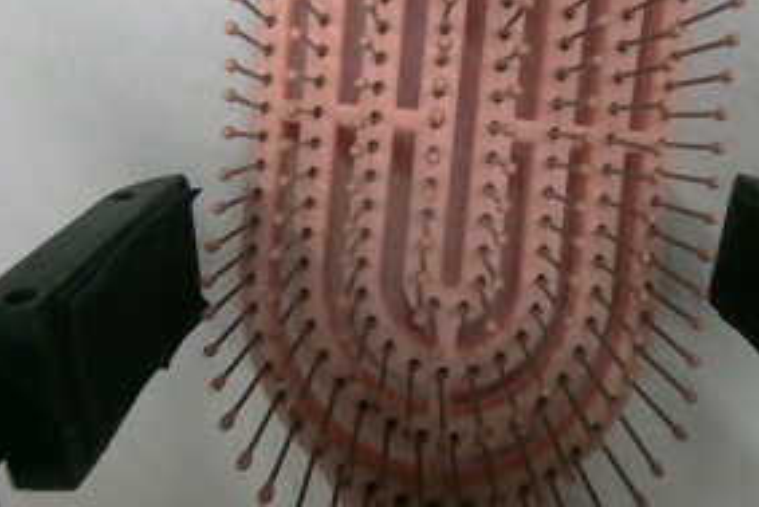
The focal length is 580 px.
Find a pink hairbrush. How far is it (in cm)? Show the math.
Location: (449, 272)
Endpoints: (243, 165), (671, 197)
Apparent size = sqrt((671 - 243)**2 + (197 - 165)**2) = 429 px
Real size ~ 7.1 cm
Distance from the camera = focal length * real size / apparent size = 580 * 7.1 / 429 = 9.6 cm
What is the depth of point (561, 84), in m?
0.092
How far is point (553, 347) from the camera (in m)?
0.093
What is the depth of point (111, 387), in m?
0.067
